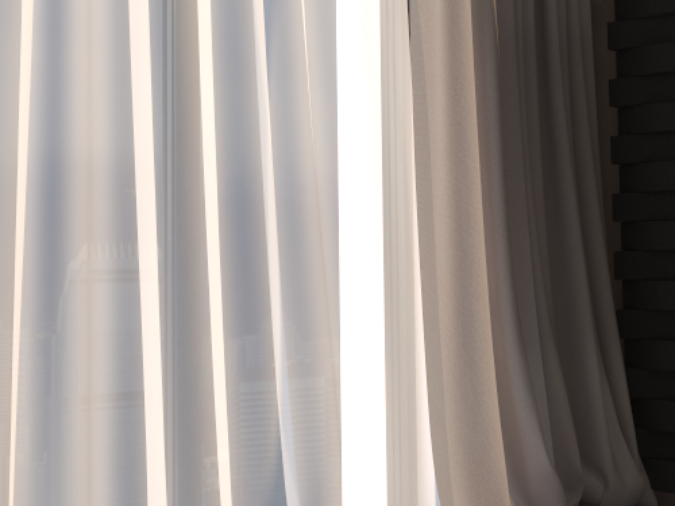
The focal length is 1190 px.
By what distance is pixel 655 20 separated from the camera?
3.88 metres

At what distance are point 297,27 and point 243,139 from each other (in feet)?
1.10

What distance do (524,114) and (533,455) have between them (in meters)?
1.05

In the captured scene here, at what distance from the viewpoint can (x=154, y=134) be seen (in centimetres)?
273

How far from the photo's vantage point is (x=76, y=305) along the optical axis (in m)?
2.51

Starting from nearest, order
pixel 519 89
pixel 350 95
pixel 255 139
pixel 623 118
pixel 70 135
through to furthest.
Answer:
1. pixel 70 135
2. pixel 255 139
3. pixel 350 95
4. pixel 519 89
5. pixel 623 118

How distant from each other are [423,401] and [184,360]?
91 centimetres

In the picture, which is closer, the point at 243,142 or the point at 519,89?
the point at 243,142

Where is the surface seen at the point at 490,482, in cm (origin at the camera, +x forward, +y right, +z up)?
(348, 44, -66)

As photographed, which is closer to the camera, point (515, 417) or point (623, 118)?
point (515, 417)

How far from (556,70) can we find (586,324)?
32.8 inches

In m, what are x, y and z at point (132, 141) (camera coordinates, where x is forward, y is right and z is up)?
(2.59, -0.41, 0.23)

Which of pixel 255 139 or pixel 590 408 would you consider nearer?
pixel 255 139

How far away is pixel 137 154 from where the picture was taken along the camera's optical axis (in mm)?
2590

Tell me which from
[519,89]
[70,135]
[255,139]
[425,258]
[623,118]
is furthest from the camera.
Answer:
[623,118]

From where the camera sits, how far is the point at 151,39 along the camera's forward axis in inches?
107

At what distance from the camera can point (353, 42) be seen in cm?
324

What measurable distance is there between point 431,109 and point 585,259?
34.2 inches

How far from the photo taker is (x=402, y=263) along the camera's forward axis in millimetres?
3341

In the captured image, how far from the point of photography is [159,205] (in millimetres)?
2740

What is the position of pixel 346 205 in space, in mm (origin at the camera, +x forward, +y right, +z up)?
(3148, 24, 123)

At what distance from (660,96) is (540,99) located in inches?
16.2

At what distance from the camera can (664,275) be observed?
3882 mm
